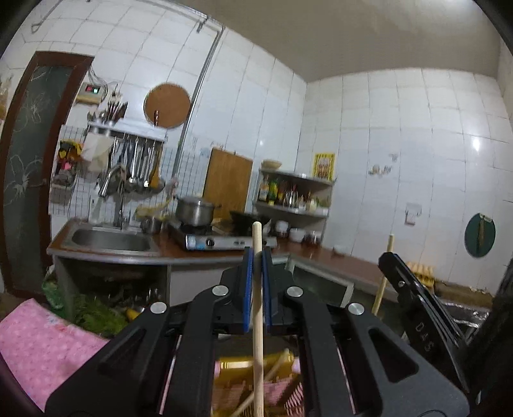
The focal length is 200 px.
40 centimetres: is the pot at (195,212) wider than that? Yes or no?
no
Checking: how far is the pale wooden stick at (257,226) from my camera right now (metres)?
The depth is 0.136 metres.
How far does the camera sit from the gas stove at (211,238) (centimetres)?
108.4 centimetres or so.
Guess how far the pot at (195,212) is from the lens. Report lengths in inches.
Approximately 45.0 inches.
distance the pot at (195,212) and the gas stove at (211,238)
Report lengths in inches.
They're about 7.5 inches apart.
